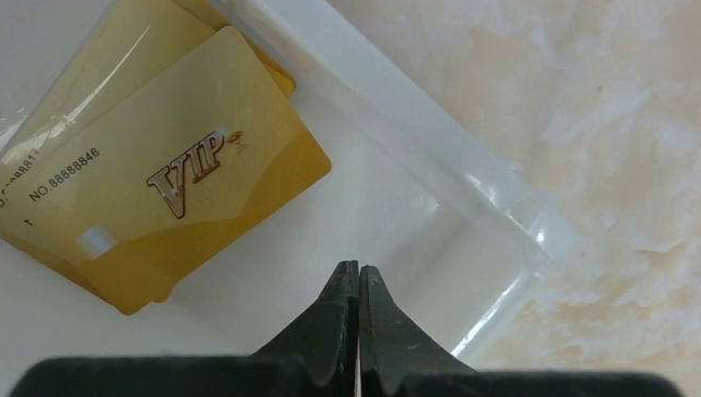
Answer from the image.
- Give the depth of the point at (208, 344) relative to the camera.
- About 0.190 m
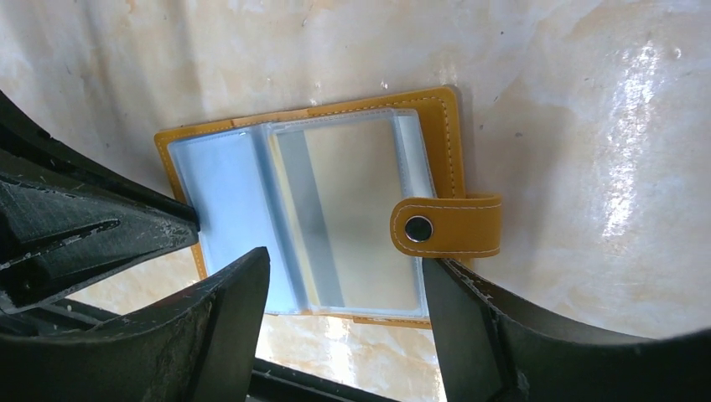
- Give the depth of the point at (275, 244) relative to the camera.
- About 0.179 m
